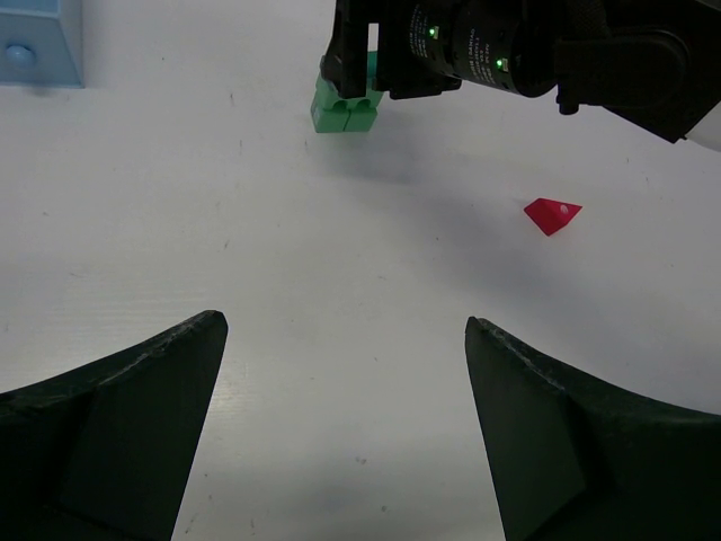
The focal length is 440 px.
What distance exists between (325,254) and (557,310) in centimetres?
25.4

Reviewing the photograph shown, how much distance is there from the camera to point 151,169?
38.9 centimetres

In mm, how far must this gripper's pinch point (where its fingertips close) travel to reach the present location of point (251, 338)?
234

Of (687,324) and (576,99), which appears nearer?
(576,99)

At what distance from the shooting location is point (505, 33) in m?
0.228

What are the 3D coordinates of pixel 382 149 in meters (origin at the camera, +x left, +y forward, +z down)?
(-0.023, 0.471, -0.133)

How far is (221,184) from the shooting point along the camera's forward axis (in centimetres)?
40.3

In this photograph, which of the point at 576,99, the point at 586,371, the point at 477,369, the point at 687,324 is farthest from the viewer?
the point at 687,324

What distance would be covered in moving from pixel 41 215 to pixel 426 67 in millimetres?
318

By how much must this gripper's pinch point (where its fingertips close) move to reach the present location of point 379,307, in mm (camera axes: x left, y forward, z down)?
(-23, 259, 13)

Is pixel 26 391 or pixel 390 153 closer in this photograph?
pixel 26 391

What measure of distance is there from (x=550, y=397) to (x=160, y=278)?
34.1cm

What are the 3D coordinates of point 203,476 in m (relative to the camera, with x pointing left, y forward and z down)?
(0.115, 0.321, 0.147)

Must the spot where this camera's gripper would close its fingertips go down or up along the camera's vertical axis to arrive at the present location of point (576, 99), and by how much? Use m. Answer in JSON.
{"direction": "up", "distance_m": 0.103}

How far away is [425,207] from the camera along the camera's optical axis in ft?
1.515

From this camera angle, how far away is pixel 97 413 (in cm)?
7.9

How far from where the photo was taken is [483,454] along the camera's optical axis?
389 mm

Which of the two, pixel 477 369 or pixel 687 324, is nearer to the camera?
pixel 477 369

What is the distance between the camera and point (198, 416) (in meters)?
0.129

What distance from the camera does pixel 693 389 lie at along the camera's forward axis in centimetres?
48.6

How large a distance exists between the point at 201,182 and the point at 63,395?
1.147 ft

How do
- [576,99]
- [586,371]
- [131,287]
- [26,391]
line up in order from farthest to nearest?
[586,371] → [131,287] → [576,99] → [26,391]

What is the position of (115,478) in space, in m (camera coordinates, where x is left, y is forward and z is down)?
(0.048, 0.086, 0.040)

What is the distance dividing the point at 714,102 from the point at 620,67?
46mm

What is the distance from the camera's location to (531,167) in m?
0.528

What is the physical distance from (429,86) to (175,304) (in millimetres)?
265

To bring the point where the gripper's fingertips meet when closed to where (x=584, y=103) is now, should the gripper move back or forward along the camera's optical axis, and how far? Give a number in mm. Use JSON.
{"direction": "forward", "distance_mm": 68}
